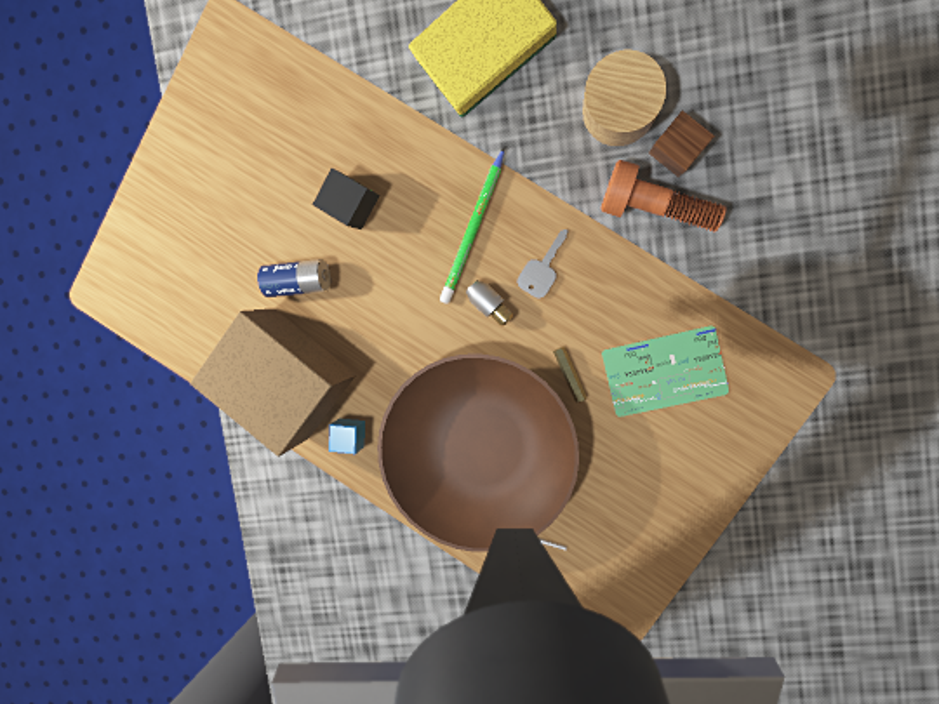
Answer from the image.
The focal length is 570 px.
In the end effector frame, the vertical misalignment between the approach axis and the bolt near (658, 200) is 0.072 meters up.
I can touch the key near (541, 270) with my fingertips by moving 0.037 meters right, 0.017 meters up and 0.283 meters forward.
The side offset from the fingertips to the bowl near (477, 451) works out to 0.013 meters left.
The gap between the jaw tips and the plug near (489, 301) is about 0.268 meters.
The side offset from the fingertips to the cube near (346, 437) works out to 0.117 meters left.
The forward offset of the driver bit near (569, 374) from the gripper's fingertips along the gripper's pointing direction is 0.255 meters.
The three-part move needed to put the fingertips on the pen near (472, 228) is 0.016 meters left, 0.047 meters up and 0.294 meters forward.
